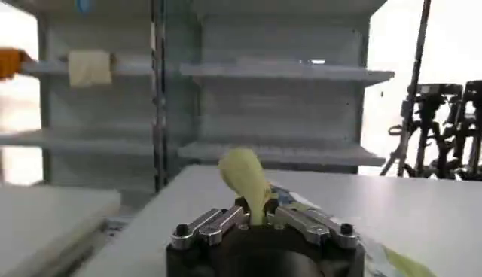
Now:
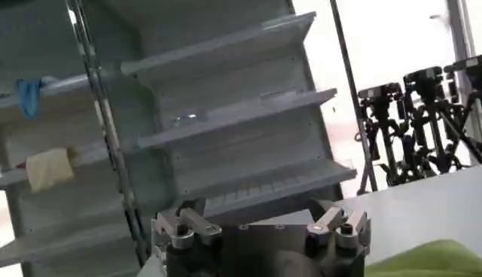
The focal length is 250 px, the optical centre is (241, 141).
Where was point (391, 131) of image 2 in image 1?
[430, 133]
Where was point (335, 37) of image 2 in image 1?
[406, 21]
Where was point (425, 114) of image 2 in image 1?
[473, 127]
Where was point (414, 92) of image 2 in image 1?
[470, 103]
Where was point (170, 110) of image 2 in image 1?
[213, 47]
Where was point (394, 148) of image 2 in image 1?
[427, 151]
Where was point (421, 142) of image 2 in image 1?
[457, 154]
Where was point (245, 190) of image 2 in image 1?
[267, 147]
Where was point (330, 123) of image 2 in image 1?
[370, 109]
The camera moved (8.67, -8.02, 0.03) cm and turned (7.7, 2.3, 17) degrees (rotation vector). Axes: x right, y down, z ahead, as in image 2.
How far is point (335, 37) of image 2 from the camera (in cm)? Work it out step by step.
Same point in image 1: (406, 21)
Lens distortion: small
Without the rotation = (406, 21) rotated by (-7.7, -2.3, -17) degrees = (349, 25)
Disparity in x = 349 - 335 = 14 px
Pixels from centre = 349 - 241 = 108 px
Depth = (focal length · move right - pixels from centre · move ahead) / disparity = (250 · 8.67 - 108 · 0.03) / 14 = (2167.5 - 3.24) / 14 = 2164.26 / 14 = 154.6 cm
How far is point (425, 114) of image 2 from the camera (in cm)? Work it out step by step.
Same point in image 1: (473, 127)
Lens distortion: small
Without the rotation = (473, 127) rotated by (-7.7, -2.3, -17) degrees = (443, 97)
Disparity in x = 443 - 425 = 18 px
Pixels from centre = 443 - 241 = 202 px
Depth = (focal length · move right - pixels from centre · move ahead) / disparity = (250 · 8.67 - 202 · 0.03) / 18 = (2167.5 - 6.06) / 18 = 2161.44 / 18 = 120.1 cm
